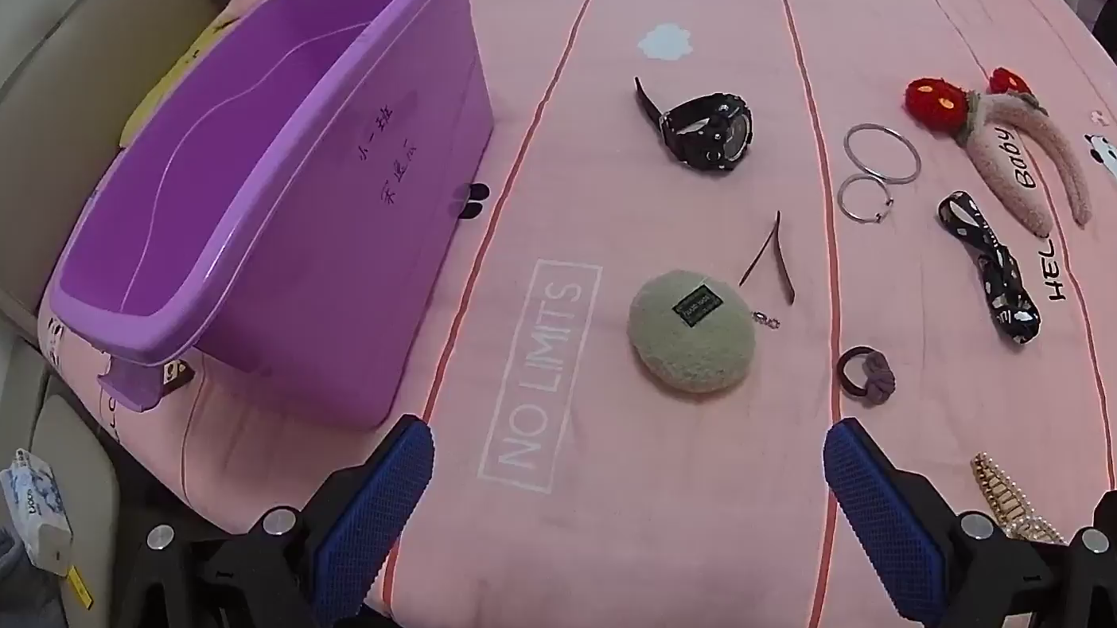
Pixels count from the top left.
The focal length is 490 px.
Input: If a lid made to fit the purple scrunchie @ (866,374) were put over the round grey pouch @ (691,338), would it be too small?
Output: yes
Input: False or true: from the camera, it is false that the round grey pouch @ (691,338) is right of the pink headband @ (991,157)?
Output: true
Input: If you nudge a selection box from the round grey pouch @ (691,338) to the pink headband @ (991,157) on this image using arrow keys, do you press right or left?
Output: right
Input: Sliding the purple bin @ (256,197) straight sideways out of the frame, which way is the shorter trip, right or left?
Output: left
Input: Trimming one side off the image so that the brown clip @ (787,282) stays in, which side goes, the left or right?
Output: left
